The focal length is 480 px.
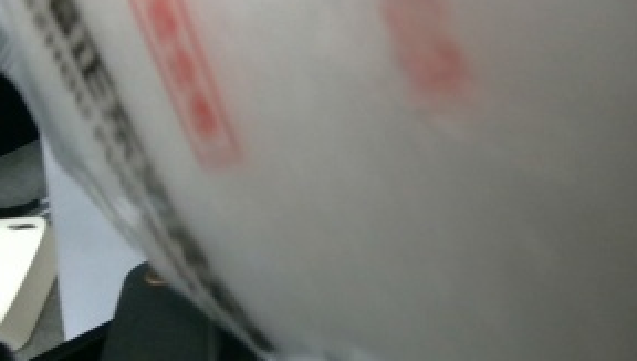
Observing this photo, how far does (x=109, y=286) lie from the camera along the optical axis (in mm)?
207

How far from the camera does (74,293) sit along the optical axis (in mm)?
209

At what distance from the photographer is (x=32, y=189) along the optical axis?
1.239 m

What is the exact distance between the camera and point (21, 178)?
4.182 feet
